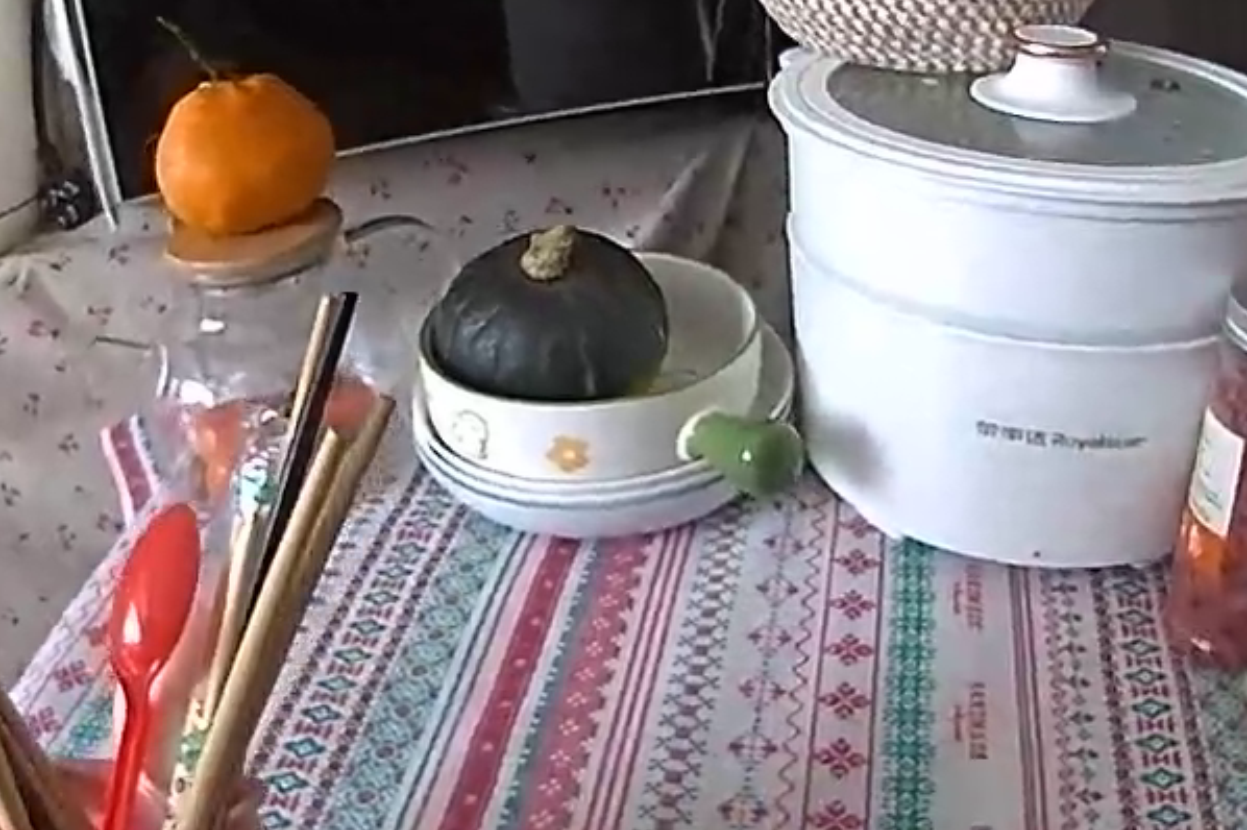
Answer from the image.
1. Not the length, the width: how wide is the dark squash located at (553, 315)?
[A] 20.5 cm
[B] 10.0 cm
B
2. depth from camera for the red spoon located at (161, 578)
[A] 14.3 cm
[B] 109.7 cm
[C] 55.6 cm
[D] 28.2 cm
D
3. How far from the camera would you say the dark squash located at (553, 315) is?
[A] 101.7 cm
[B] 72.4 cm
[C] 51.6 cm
C
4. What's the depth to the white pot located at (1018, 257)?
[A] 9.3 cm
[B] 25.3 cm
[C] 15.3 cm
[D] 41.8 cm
D
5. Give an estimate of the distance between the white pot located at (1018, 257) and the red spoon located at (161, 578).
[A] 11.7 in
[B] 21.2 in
A
